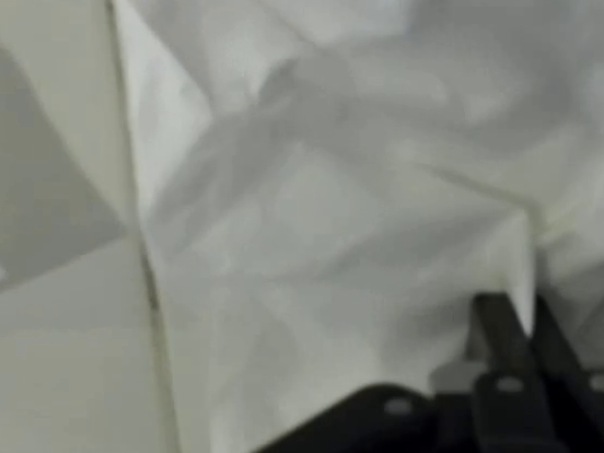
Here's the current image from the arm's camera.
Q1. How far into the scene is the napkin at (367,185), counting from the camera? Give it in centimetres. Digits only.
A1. 15.9

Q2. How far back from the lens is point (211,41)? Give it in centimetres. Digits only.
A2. 15.6

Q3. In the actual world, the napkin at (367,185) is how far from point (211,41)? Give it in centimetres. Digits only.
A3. 4.0

